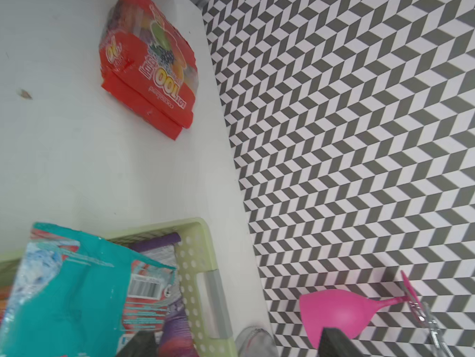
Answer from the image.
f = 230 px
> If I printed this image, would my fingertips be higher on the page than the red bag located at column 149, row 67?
No.
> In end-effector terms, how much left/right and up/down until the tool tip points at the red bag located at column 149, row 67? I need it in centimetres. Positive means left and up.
[+10.7, +9.8]
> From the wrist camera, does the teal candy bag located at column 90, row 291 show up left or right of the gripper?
left
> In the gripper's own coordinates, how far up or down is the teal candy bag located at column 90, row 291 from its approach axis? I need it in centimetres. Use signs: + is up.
-4.9
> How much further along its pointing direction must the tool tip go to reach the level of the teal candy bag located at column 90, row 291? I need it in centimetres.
6.8
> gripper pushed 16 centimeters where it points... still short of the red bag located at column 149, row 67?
Yes.
